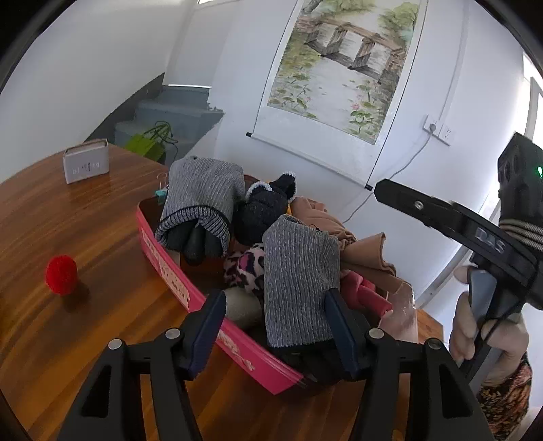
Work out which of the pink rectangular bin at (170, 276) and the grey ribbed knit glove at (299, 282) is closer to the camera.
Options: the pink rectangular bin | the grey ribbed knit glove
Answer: the grey ribbed knit glove
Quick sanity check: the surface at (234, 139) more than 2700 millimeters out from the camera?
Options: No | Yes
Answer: No
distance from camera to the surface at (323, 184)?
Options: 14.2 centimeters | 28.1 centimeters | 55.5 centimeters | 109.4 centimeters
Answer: 109.4 centimeters
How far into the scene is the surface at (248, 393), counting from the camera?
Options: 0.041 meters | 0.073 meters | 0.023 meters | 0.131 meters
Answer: 0.131 meters
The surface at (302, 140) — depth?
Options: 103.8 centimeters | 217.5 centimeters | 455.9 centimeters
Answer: 103.8 centimeters
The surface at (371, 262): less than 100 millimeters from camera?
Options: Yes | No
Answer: No
